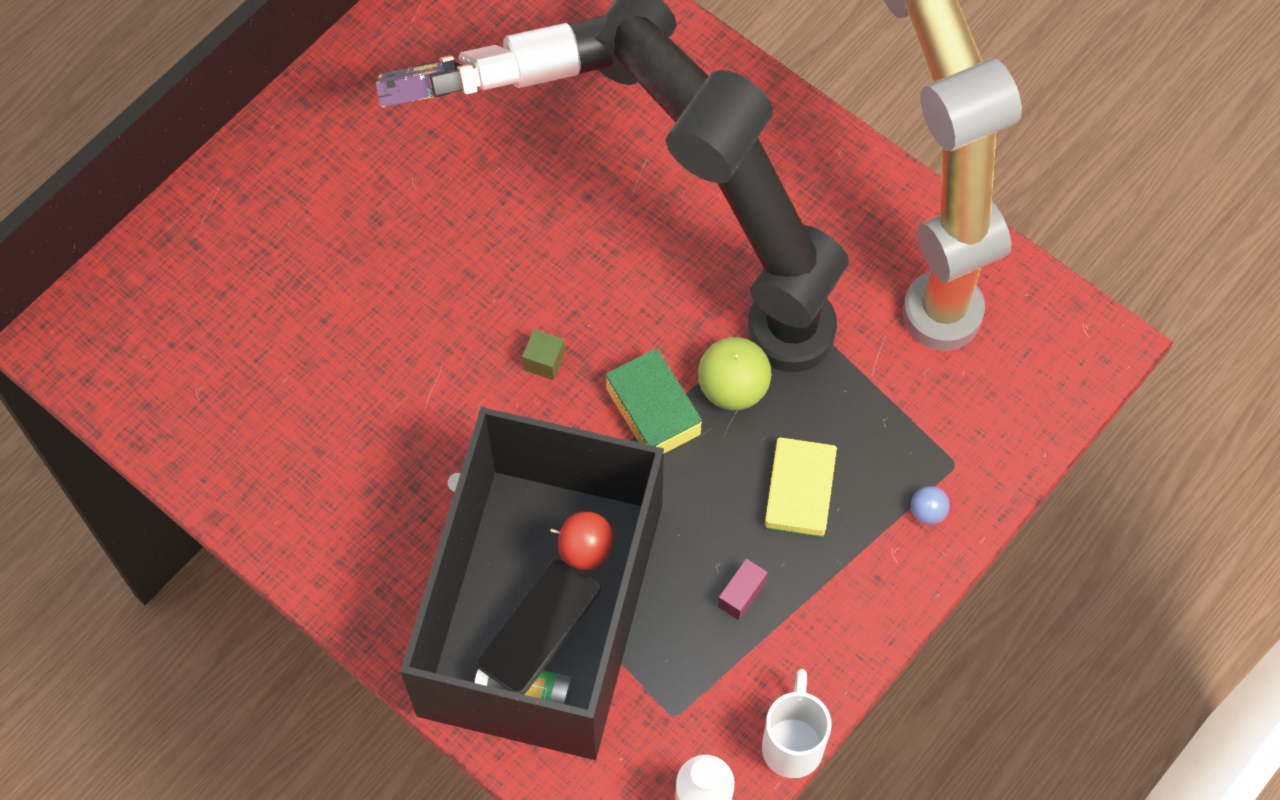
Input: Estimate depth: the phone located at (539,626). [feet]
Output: About 7.4 ft.
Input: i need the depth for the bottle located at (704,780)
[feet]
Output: About 6.9 ft.
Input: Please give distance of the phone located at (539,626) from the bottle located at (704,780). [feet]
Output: About 0.9 ft.
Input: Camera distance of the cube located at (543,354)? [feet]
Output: About 7.9 ft.
